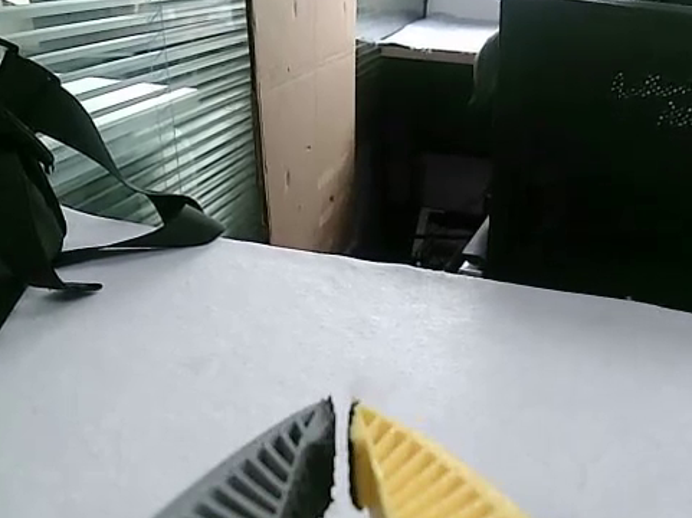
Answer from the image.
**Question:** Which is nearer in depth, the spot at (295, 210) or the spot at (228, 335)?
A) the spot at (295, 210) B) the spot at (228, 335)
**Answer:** B)

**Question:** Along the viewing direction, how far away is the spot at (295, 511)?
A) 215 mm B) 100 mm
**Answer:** B)

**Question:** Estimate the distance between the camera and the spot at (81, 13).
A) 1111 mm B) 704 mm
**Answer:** B)

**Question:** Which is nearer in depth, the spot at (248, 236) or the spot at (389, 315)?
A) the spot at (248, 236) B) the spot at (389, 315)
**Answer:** B)

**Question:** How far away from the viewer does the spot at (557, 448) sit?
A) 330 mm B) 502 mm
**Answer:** A)

